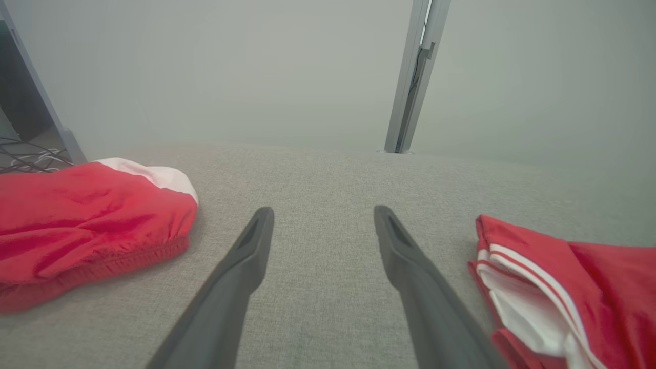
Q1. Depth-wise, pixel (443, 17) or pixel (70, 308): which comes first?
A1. pixel (70, 308)

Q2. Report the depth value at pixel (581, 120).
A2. 23.4 inches

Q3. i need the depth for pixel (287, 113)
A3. 25.4 inches

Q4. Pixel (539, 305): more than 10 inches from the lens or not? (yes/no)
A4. no

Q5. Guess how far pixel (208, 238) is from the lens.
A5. 8.5 inches

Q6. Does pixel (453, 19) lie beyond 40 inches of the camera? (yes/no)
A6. no

